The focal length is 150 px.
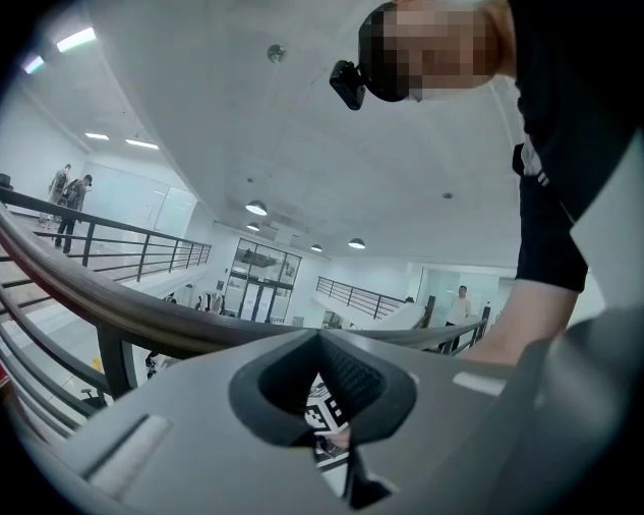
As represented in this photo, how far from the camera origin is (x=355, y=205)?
416.0cm

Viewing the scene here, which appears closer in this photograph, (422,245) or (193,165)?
(193,165)

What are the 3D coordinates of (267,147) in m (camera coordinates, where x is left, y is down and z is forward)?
(1.128, -2.298, 2.700)

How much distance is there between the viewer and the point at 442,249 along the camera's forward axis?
11.119 feet

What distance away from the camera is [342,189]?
367.2 centimetres

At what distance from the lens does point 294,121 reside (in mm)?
2041

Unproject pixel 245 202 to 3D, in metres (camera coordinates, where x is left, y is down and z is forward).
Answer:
(2.960, -2.169, 5.447)

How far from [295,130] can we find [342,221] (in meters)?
3.424

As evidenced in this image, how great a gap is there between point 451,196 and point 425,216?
182.0 centimetres

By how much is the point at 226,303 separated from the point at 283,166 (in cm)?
626.3

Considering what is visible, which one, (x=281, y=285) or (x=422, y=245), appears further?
(x=281, y=285)

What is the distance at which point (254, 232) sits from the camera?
660.0cm

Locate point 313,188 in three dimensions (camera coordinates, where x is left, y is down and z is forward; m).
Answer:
(0.212, -1.823, 3.883)

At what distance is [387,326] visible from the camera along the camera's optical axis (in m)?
2.528

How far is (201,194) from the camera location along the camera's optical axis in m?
3.013

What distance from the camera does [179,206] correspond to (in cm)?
310.9

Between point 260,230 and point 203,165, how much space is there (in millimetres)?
4235

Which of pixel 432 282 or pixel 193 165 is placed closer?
pixel 193 165

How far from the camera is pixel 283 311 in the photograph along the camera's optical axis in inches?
308.76

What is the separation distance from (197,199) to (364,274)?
598.5cm

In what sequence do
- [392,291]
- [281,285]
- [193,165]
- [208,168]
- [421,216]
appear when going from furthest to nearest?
1. [281,285]
2. [392,291]
3. [421,216]
4. [208,168]
5. [193,165]

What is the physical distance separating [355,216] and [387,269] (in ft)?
7.036

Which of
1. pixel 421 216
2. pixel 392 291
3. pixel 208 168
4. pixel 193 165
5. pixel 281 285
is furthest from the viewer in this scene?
pixel 281 285
